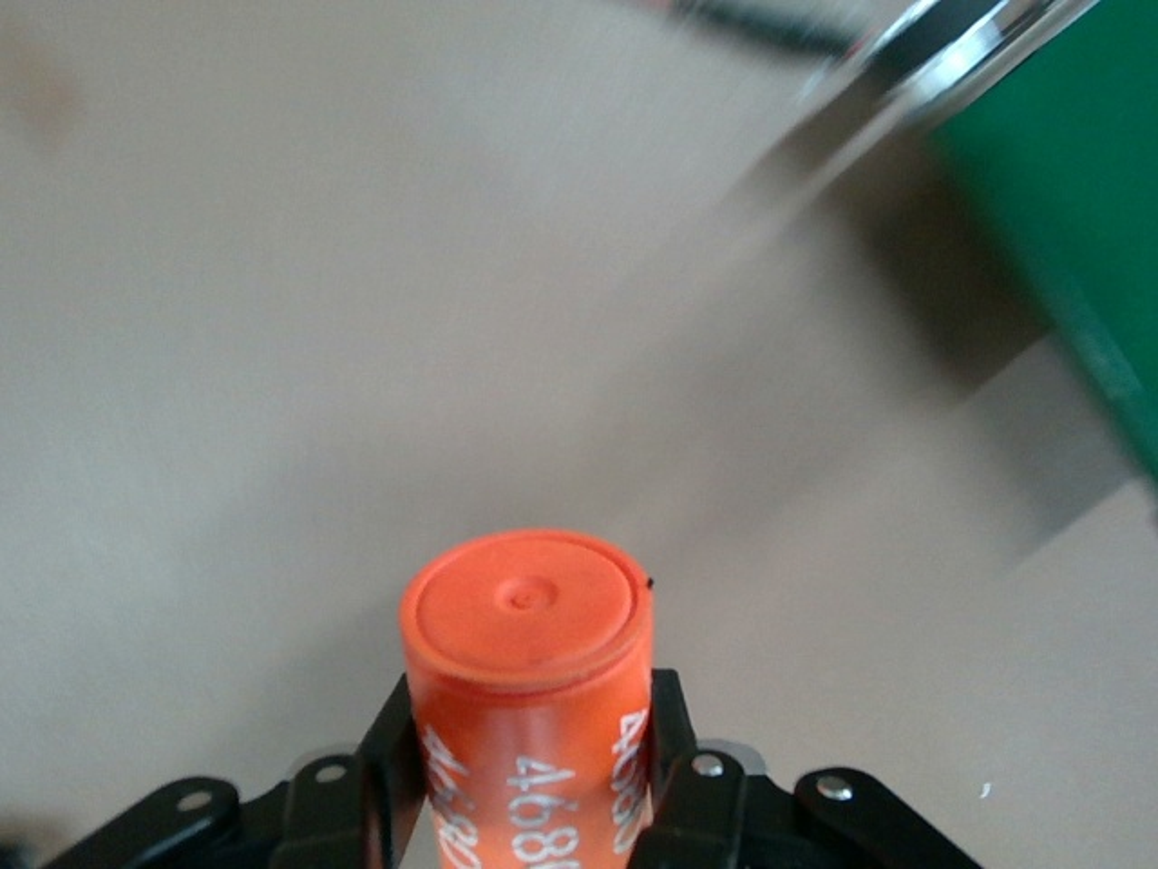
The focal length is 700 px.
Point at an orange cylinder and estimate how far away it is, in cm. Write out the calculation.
Location: (525, 623)
Opposite edges: (413, 699), (648, 699)
Apparent size = 648 - 413 = 235 px
True size ≈ 4.1 cm
Distance = focal length × true size / apparent size = 700 × 4.1 / 235 = 12.2 cm
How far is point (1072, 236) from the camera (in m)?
0.180
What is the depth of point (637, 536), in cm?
25.7
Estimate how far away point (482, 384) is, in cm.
23.9
